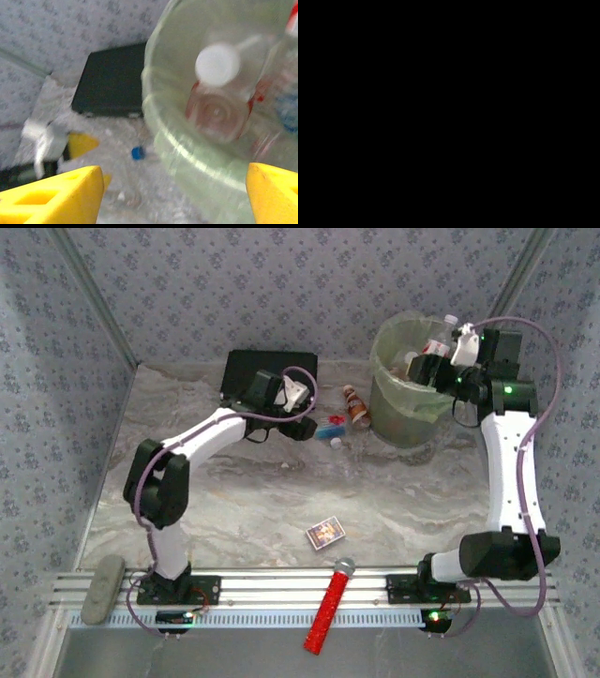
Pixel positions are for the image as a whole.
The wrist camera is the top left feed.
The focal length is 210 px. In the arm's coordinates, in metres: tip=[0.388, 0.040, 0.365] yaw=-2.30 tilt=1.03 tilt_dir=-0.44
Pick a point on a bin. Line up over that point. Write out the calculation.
Bin: at (177, 143)
Going straight down, the gripper lands at: (217, 188)
Gap right in the picture ~ -0.027 m
Gap up in the picture ~ 0.035 m
Picture right, in the arm's axes = (cos(yaw), sin(yaw)) = (cos(-2.30), sin(-2.30)) = (-0.666, -0.746)
Picture up, in the arm's axes = (-sin(yaw), cos(yaw)) = (0.746, -0.666)
Move = gap right * picture right + gap up * picture up = -0.027 * (-0.666, -0.746) + 0.035 * (0.746, -0.666) = (0.044, -0.003) m
Target = tip + move = (0.388, 0.040) + (0.044, -0.003) = (0.432, 0.037) m
Length of the move = sqrt(0.044**2 + (-0.003)**2) = 0.044 m
Lined up before moving (within 0.02 m)? 0.044 >= 0.02, so no
